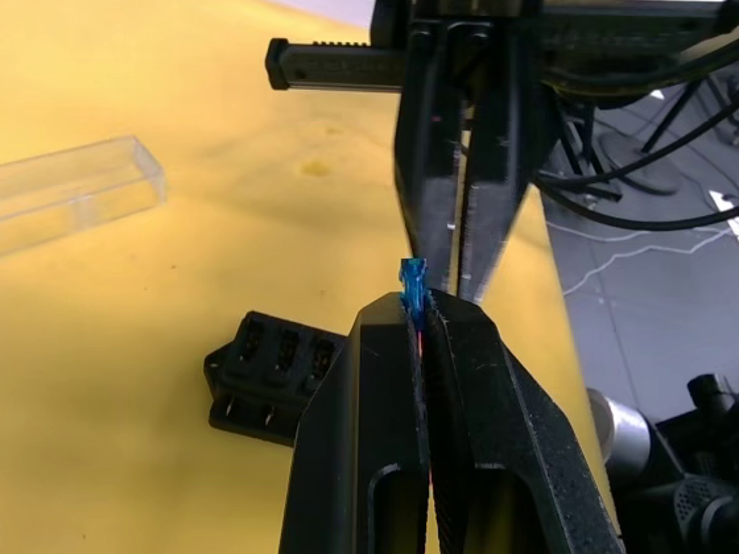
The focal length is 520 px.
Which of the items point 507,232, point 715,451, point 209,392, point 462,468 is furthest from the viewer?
point 715,451

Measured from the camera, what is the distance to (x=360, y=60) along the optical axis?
16.1 centimetres

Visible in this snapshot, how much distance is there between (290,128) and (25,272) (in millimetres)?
182

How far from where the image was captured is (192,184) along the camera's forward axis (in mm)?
282

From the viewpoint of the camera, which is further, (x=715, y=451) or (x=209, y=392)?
(x=715, y=451)

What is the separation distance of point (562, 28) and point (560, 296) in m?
0.217

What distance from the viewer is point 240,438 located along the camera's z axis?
0.207 m

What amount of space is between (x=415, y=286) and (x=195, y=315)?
0.168 metres

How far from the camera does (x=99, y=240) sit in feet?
0.792

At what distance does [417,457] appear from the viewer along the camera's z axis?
0.198ft

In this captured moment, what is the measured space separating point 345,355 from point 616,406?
0.422m

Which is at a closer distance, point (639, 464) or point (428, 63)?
point (428, 63)

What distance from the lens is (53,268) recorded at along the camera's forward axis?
226 mm

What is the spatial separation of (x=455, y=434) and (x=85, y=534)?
0.527 feet

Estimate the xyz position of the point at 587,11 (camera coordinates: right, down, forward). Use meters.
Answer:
(0.055, -0.067, 0.129)

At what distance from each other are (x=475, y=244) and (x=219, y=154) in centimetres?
23.4

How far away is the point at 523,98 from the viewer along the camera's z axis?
0.386 ft

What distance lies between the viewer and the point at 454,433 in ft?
0.211

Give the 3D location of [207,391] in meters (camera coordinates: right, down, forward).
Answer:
(-0.067, 0.047, 0.215)

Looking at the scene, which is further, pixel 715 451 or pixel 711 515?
pixel 715 451

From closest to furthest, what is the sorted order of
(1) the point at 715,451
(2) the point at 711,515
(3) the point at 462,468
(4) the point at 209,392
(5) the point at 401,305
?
1. (3) the point at 462,468
2. (5) the point at 401,305
3. (4) the point at 209,392
4. (2) the point at 711,515
5. (1) the point at 715,451

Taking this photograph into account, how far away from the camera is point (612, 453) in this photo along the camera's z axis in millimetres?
410

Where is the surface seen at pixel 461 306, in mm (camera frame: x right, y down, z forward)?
(15, 5, 85)
